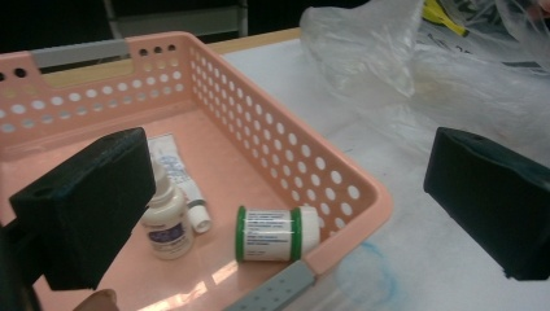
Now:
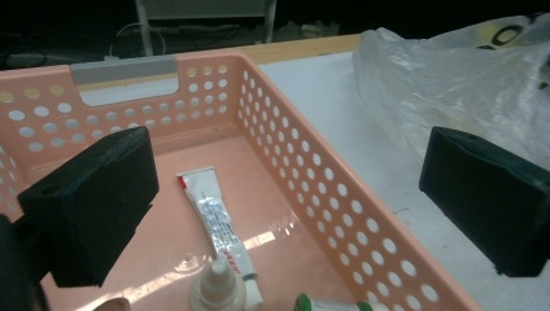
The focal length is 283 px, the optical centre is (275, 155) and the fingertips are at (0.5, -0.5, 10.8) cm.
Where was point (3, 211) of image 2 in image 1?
out of view
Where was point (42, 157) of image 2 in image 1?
[15, 138]
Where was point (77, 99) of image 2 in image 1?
[40, 81]
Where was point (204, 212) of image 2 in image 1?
[160, 163]
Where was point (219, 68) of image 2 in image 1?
[168, 47]
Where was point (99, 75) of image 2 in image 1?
[57, 58]
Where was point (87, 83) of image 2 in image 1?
[47, 66]
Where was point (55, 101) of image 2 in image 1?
[19, 84]
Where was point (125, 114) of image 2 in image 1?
[87, 95]
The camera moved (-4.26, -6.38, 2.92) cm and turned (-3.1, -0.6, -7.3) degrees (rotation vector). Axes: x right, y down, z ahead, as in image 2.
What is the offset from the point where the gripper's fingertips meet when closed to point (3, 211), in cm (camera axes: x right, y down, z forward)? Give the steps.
Match in image 1: out of view, so can't triangulate
Depth ≈ 19.0 cm
Right of the camera ≈ -18.5 cm
Down from the camera ≈ 3.8 cm
Offset = (right, down, depth) - fingertips = (-18.5, 3.8, 19.0) - (0.5, -0.5, 10.8) = (-19.0, 4.3, 8.2) cm
Is that point where the fingertips would close? no
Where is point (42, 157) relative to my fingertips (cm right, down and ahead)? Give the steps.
Match in image 1: (15, 138)
Lens distortion: small
Without the rotation = (15, 138) rotated by (3.1, 0.6, 7.3) degrees = (24, 90)
Parallax in y = 90 - 157 = -67 px
Pixels from centre = 90 - 155 = -65 px
Depth = (focal length × move down - pixels from centre × move ahead) / parallax = (283 × (-6.38) - (-65) × 2.92) / (-67) = (-1805.54 - (-189.8)) / (-67) = -1615.74 / (-67) = 24.1 cm
Right of the camera ≈ -20.1 cm
Down from the camera ≈ 0.1 cm
Offset = (right, down, depth) - fingertips = (-20.1, 0.1, 24.1) - (0.5, -0.5, 10.8) = (-20.6, 0.6, 13.3) cm
Is that point where the fingertips would close? no
